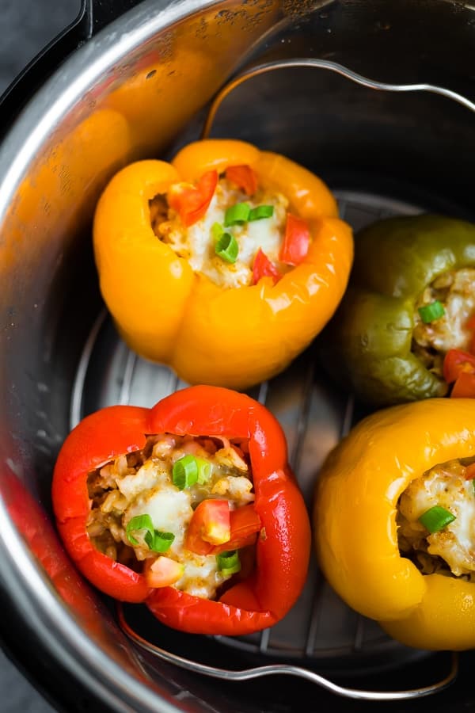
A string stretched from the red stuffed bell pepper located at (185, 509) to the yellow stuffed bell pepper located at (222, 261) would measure 82 millimeters.
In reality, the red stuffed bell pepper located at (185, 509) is 87 millimeters wide.
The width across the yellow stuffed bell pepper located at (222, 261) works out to 85 millimeters.
